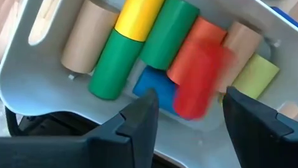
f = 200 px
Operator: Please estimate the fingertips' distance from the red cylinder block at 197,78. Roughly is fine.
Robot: 5 cm.
